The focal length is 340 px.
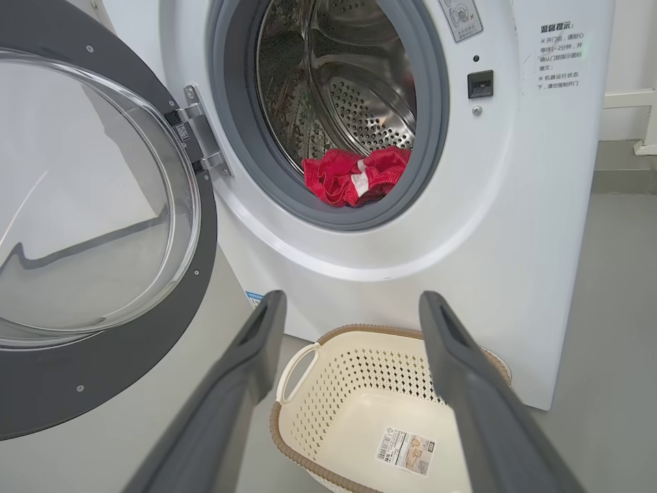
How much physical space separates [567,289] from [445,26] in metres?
0.285

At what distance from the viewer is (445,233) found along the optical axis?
0.403 metres

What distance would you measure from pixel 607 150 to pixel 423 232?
3.237ft

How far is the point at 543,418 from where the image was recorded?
462 millimetres

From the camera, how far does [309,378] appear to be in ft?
1.676

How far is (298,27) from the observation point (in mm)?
705

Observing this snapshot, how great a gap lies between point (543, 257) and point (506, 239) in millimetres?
40

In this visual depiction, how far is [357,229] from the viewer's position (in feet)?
1.577

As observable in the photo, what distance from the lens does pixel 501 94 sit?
30.1 cm

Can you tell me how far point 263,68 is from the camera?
54.9 cm

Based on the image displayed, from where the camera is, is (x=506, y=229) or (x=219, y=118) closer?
(x=506, y=229)

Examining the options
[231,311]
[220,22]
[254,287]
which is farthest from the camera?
[231,311]

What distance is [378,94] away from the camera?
2.412 feet

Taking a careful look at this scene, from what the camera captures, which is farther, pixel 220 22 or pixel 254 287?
pixel 254 287

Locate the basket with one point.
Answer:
[314, 342]

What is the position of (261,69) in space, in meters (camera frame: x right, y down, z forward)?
(-0.104, -0.274, 0.547)

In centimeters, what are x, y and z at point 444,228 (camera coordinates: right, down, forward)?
(13.8, -2.1, 40.1)

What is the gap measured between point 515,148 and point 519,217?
0.069 metres
